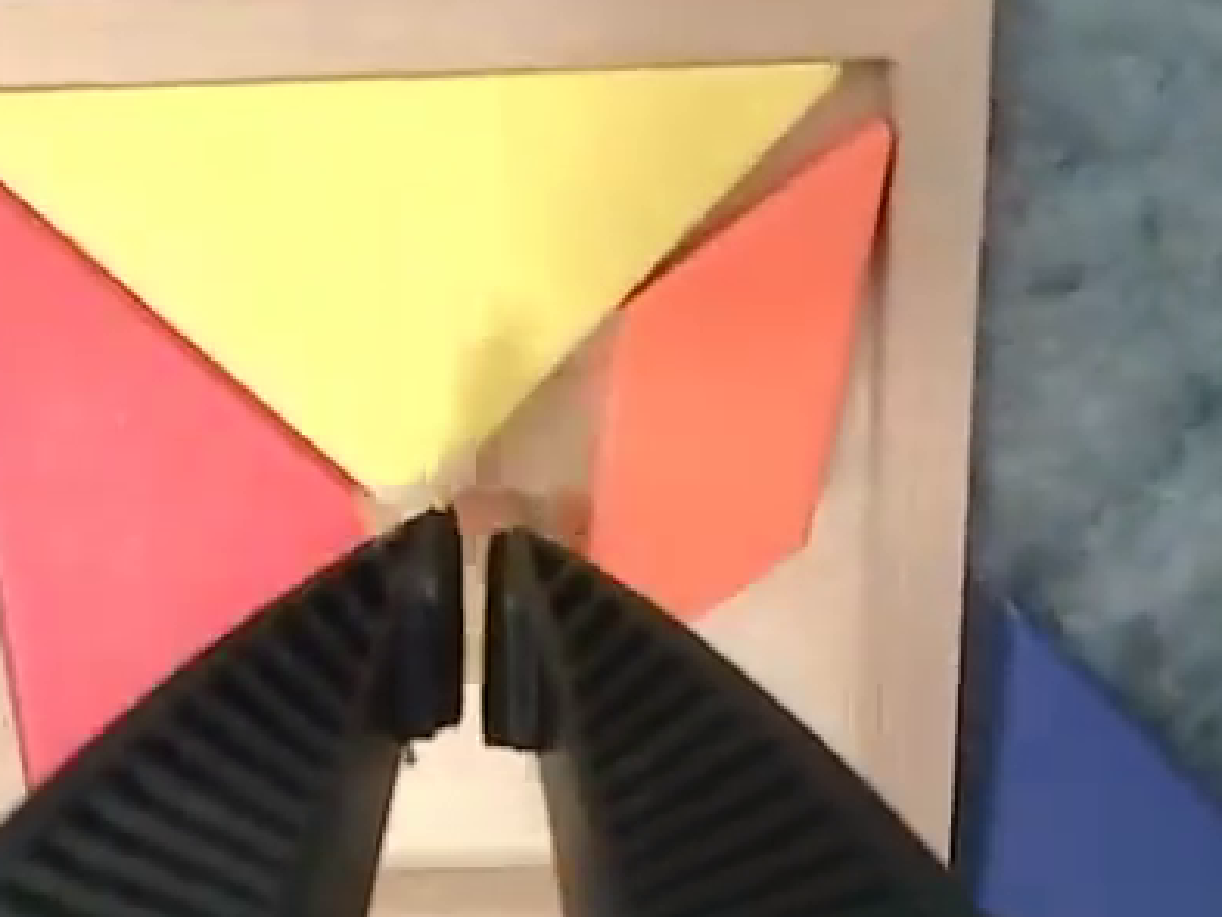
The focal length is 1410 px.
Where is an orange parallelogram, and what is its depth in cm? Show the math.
Position in the image: (726, 383)
Endpoints: (606, 333), (847, 383)
Size in pixels = √((847 − 606)² + (383 − 333)²) = 246 px
Real size ≈ 2.7 cm
Depth = focal length × real size / size in pixels = 1410 × 2.7 / 246 = 15.5 cm
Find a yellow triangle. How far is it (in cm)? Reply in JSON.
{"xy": [380, 231], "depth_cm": 15.1}
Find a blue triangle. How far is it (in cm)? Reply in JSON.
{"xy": [1096, 815], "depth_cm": 17.0}
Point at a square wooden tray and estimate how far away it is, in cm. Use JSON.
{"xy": [943, 371], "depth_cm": 15.7}
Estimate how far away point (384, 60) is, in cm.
14.7
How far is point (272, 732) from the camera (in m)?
0.097
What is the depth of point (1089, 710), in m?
0.166
